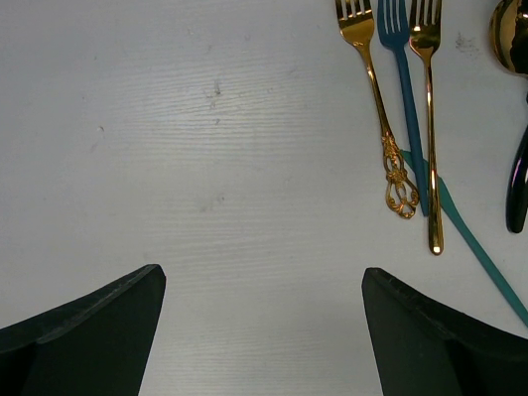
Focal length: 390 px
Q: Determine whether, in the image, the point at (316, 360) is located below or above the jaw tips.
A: below
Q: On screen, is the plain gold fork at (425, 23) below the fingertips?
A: no
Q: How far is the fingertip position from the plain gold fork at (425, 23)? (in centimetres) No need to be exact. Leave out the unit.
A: 25
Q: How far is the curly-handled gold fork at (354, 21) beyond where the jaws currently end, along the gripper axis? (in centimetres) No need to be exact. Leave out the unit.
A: 23
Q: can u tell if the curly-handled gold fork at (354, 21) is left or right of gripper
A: right
